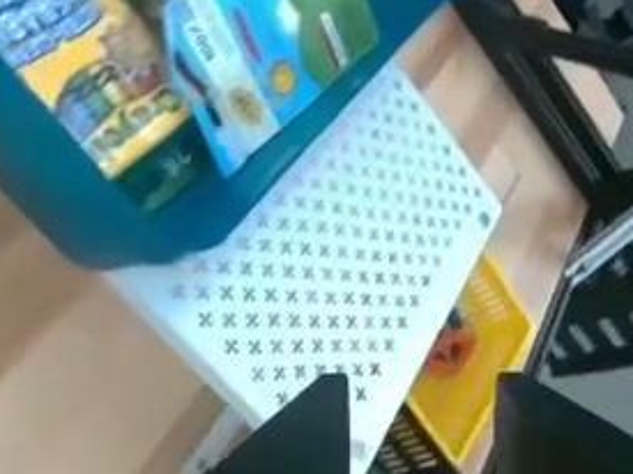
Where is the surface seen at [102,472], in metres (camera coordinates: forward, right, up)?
(0.400, -0.114, -0.127)

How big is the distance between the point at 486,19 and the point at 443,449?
1.471 ft

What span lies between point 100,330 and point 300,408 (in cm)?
35.4

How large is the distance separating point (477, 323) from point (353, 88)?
335 millimetres

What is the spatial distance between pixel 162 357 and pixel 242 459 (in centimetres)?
37.8

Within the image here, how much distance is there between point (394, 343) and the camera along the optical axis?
37.0cm

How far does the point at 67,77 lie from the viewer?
260mm

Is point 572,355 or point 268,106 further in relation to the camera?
point 572,355

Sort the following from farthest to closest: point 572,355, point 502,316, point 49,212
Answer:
point 572,355 → point 502,316 → point 49,212

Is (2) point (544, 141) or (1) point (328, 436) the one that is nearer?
(1) point (328, 436)

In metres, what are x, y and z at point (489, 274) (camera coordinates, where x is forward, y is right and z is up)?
(0.581, 0.137, -0.030)

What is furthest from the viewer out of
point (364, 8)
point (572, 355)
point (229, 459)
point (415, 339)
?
point (572, 355)

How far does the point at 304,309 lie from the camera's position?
33.8cm

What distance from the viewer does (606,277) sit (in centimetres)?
85.9

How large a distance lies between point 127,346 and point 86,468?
0.231 ft

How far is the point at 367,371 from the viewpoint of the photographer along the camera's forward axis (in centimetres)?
35.2

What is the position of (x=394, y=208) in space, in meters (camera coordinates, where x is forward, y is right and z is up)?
(0.396, 0.042, 0.015)

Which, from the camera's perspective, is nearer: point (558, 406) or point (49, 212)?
point (558, 406)

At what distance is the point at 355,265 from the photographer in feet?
1.201

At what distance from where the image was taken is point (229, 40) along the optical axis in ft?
0.984

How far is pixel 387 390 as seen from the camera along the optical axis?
0.358 m

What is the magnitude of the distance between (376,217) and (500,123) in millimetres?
401

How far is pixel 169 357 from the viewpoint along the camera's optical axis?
44.4cm
